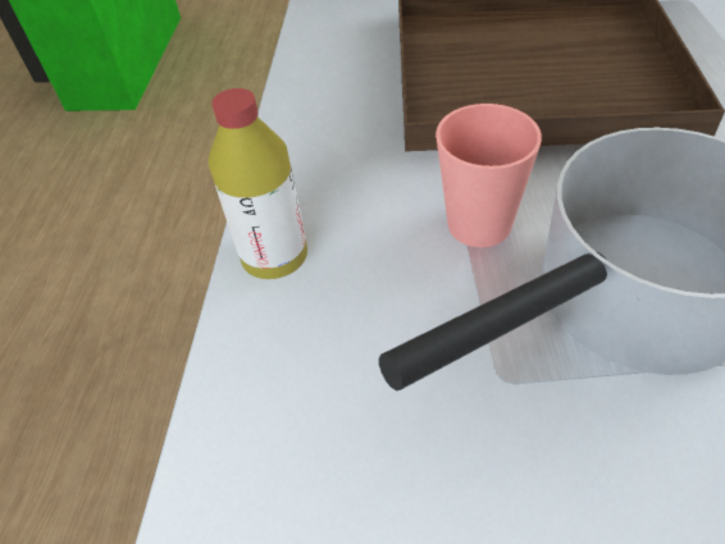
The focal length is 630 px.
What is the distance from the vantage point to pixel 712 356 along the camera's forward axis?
1.437 feet

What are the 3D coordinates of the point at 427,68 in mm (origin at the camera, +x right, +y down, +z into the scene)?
(75, -237, 728)

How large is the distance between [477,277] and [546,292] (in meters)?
0.145

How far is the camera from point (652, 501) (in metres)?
0.400

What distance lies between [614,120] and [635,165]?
110 mm

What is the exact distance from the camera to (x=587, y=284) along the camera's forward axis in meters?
0.400

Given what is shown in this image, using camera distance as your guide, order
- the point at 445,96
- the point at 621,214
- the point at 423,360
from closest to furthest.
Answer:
the point at 423,360, the point at 621,214, the point at 445,96

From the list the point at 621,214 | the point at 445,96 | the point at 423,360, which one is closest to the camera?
the point at 423,360

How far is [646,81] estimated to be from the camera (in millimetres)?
683

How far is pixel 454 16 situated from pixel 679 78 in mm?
286

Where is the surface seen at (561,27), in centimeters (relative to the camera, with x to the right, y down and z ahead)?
(24.6, -30.2, 76.7)

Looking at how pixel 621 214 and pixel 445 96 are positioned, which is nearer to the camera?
pixel 621 214

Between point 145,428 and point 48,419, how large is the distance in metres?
0.209

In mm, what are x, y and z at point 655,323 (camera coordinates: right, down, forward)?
(194, 34, 413)

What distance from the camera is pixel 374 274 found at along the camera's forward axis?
539 millimetres

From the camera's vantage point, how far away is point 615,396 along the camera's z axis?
0.449 meters

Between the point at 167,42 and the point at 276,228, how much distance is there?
200.3cm

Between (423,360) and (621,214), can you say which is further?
(621,214)

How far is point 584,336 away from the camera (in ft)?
1.534

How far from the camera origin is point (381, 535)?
0.400 metres

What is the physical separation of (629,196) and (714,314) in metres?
0.172

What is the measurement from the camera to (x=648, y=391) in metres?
0.449
